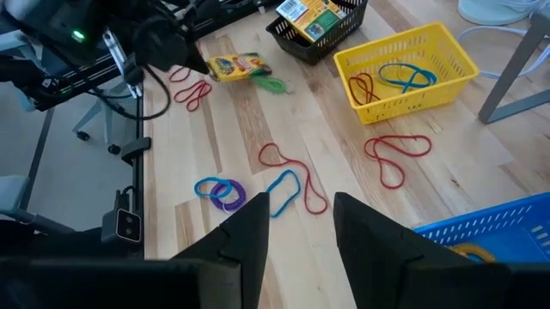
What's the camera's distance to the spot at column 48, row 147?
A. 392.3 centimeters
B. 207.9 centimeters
B. 207.9 centimeters
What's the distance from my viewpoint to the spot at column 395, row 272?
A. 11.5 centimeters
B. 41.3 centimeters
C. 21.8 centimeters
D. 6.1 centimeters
D. 6.1 centimeters
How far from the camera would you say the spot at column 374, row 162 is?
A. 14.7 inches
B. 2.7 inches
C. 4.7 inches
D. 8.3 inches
A. 14.7 inches
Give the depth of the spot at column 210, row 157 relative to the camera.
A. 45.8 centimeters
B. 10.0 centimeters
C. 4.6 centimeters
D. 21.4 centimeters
A. 45.8 centimeters
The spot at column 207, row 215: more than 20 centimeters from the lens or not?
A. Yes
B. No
A. Yes
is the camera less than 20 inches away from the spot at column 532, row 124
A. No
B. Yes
B. Yes
